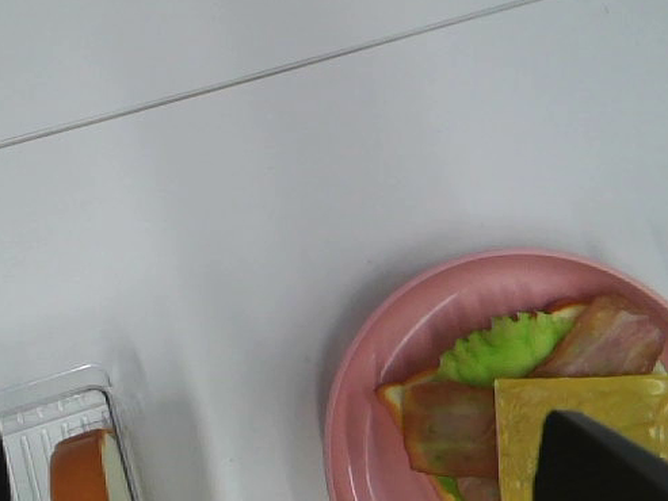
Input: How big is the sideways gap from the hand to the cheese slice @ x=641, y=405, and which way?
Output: 18.0 centimetres right
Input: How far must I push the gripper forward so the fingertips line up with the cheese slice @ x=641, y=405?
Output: about 17.9 centimetres
